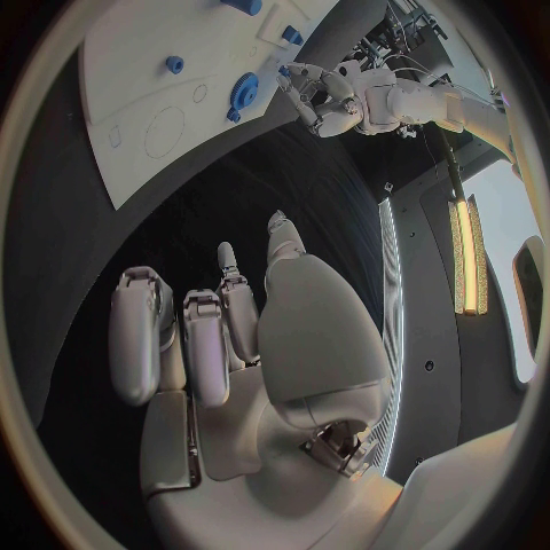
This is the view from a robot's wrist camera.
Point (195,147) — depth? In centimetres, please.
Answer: 22.2
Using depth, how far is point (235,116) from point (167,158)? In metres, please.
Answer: 0.136
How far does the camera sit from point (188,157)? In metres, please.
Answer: 0.226
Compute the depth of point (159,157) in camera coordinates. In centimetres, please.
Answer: 16.1
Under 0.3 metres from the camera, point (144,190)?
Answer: Yes.
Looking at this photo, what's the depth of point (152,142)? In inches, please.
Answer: 5.2
